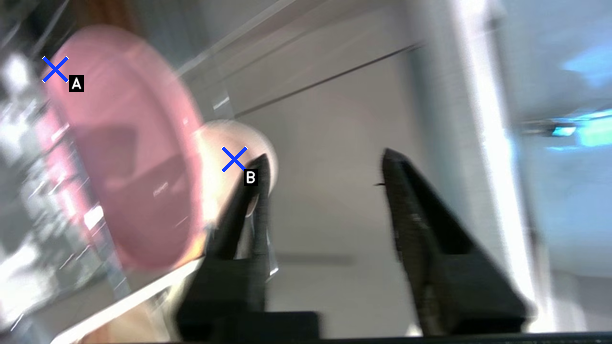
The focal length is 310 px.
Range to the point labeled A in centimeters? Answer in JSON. {"value_cm": 31.3}
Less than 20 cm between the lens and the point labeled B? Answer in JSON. {"value": false}
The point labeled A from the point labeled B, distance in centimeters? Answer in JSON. {"value_cm": 19.9}
